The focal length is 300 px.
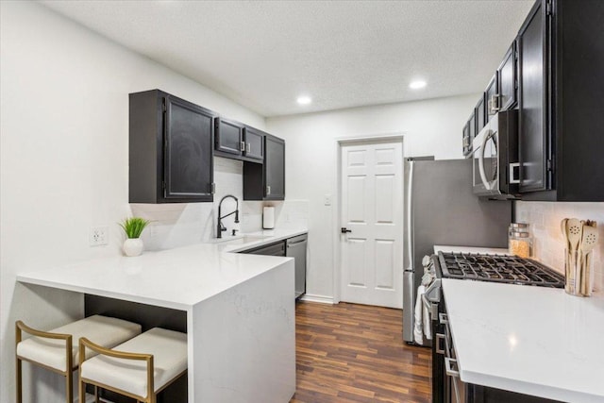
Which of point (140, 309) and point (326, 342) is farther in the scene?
point (326, 342)

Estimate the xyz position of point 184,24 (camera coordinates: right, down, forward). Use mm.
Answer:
(-775, -1170, 1982)

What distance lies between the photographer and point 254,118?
4023 mm

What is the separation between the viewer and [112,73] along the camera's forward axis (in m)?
2.17

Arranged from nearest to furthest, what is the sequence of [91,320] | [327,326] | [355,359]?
[91,320] → [355,359] → [327,326]

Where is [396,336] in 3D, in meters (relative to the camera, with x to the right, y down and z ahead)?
(0.92, 1.32, 2.93)

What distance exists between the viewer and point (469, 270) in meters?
1.77

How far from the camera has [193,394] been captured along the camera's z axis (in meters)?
1.19

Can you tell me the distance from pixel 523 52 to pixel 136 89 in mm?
2507

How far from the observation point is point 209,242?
121 inches

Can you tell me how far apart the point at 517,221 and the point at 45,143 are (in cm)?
335

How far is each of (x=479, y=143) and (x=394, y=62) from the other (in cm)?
117

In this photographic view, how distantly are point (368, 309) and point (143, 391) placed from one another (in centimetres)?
298

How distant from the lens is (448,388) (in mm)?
1317

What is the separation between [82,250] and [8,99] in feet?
3.12

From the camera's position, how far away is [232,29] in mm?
2045

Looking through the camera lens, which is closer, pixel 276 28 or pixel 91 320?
pixel 91 320

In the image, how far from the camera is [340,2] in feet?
5.83

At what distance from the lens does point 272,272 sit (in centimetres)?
178

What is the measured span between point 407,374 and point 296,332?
1107mm

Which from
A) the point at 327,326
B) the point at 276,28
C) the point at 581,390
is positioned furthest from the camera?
the point at 327,326

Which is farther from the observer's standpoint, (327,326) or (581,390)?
(327,326)

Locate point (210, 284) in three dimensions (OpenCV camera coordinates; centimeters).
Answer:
(-44, 40, 146)
